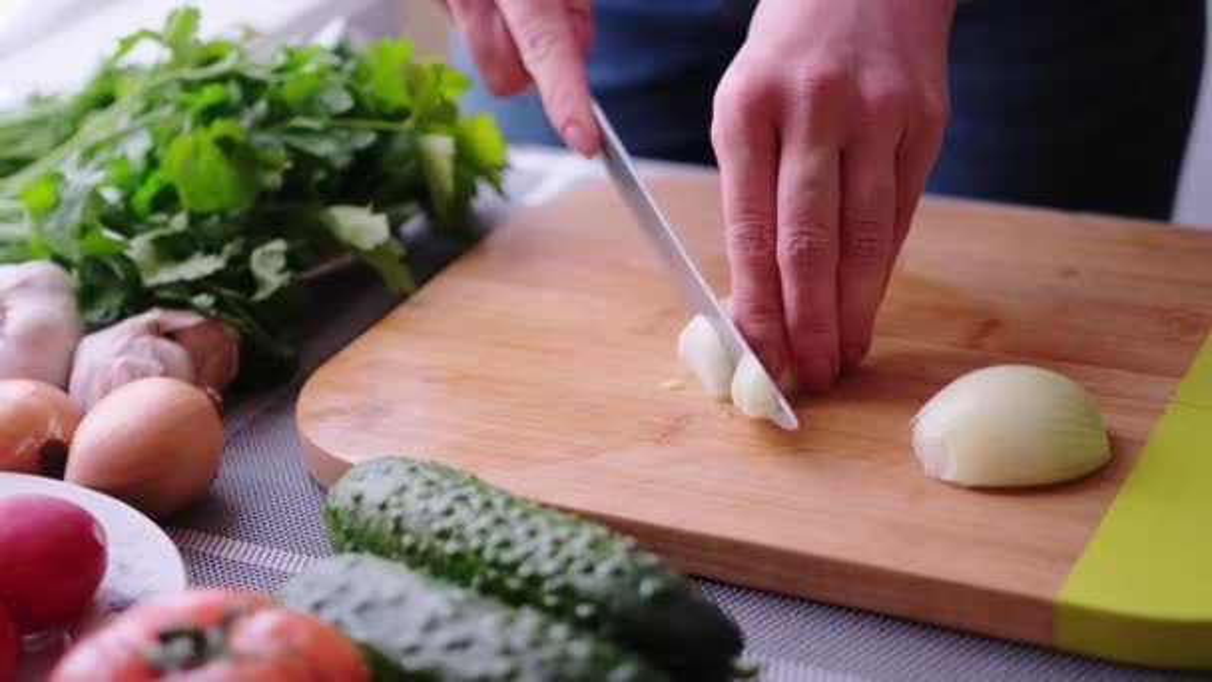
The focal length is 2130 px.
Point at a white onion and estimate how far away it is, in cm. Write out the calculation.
Pixel: (1009, 429)
Edges: (913, 431), (1103, 427)
Size in the image = √((1103 − 913)² + (431 − 427)²) = 190 px
Actual size ≈ 6.6 cm
Distance from the camera = focal length × actual size / size in the image = 2130 × 6.6 / 190 = 74.0 cm
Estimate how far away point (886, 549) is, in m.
0.713
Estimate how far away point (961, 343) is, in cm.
85.6
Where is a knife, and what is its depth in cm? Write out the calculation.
Pixel: (678, 258)
Edges: (591, 102), (790, 429)
Size in the image = √((790 − 591)² + (429 − 102)²) = 383 px
Actual size ≈ 15.2 cm
Distance from the camera = focal length × actual size / size in the image = 2130 × 15.2 / 383 = 84.5 cm
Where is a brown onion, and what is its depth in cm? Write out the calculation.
Pixel: (150, 445)
Edges: (68, 465), (222, 427)
Size in the image = √((222 − 68)² + (465 − 427)²) = 159 px
Actual size ≈ 5.6 cm
Distance from the camera = focal length × actual size / size in the image = 2130 × 5.6 / 159 = 75.0 cm
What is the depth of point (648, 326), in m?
0.881
